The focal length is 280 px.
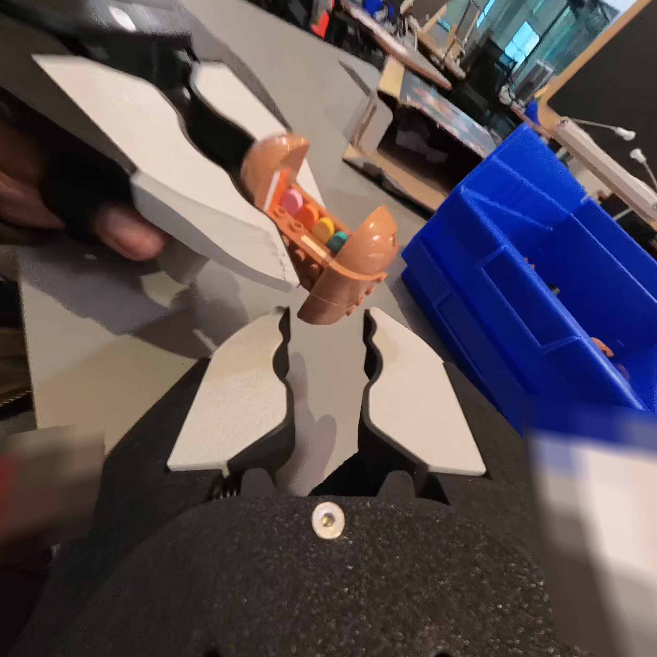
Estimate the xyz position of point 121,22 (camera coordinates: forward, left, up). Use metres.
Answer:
(0.093, 0.070, 0.103)

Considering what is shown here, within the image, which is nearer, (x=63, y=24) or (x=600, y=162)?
(x=63, y=24)

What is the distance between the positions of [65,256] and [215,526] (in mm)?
191

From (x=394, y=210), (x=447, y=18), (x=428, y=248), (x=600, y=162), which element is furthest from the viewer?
(x=447, y=18)

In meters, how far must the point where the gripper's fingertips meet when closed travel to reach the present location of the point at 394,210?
0.30

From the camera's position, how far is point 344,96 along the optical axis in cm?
53.9

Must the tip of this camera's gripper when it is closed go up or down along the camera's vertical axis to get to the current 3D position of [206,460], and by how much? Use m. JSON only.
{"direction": "down", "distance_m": 0.039}

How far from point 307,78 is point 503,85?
4018 mm

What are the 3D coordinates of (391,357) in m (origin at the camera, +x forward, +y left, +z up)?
(0.096, -0.022, -0.010)

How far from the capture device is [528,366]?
204 millimetres

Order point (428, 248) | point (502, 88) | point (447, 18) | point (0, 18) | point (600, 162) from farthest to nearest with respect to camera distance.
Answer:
point (447, 18) → point (502, 88) → point (600, 162) → point (428, 248) → point (0, 18)

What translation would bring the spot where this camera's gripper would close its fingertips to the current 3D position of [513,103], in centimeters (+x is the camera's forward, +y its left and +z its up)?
(270.5, -190.9, 232.1)

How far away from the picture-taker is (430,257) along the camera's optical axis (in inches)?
9.84

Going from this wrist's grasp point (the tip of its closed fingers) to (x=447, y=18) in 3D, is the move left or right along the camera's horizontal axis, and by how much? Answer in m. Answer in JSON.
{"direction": "right", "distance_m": 1.555}

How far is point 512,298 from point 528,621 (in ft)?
0.67

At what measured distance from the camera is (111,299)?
0.16 metres

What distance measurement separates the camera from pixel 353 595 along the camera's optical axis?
0.136 ft

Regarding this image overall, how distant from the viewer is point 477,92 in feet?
10.45

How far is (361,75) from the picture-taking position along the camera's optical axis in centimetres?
67.7

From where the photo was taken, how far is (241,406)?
7.6 cm

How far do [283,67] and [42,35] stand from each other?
0.54m

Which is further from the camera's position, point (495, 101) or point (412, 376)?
point (495, 101)

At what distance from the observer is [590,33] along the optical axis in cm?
438.8

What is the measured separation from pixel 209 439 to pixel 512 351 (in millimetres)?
223

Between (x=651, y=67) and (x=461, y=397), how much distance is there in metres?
0.65

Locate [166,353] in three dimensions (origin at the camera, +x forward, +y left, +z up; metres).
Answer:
(0.159, 0.093, -0.015)

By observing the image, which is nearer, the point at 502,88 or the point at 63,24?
the point at 63,24
